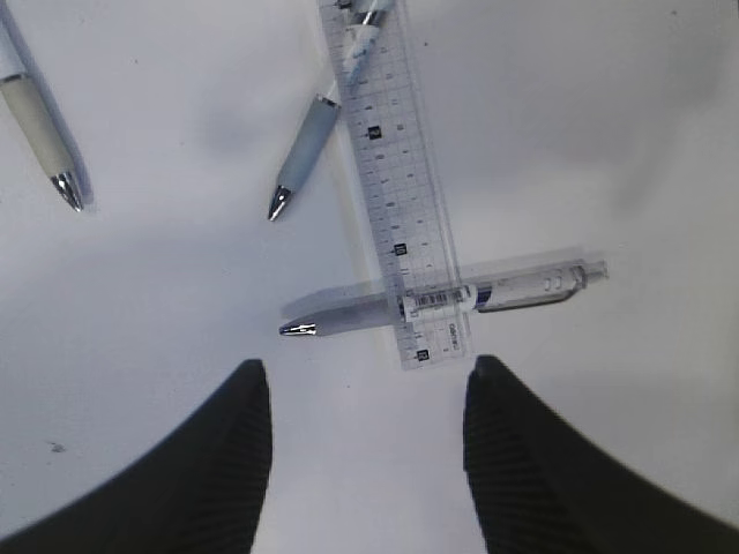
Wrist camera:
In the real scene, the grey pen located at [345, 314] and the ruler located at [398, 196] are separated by 5.7 centimetres, point to point.
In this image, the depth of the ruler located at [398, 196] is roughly 24.0 centimetres.
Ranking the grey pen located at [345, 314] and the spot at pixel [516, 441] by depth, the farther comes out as the grey pen located at [345, 314].
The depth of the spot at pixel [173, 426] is 26.6 centimetres.
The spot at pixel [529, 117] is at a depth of 24.7 centimetres.
